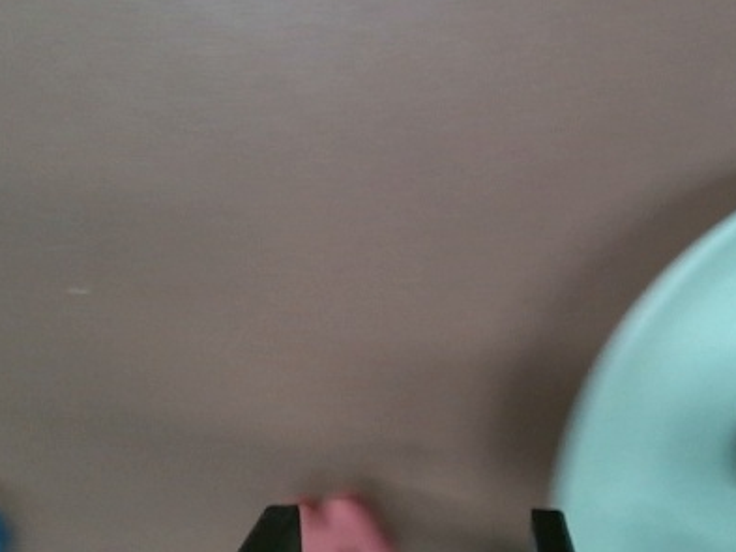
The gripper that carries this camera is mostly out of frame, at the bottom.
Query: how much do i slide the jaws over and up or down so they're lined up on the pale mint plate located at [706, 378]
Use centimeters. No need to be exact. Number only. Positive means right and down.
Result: (+8, -3)
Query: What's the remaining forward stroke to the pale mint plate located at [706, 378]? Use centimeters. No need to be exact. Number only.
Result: 3
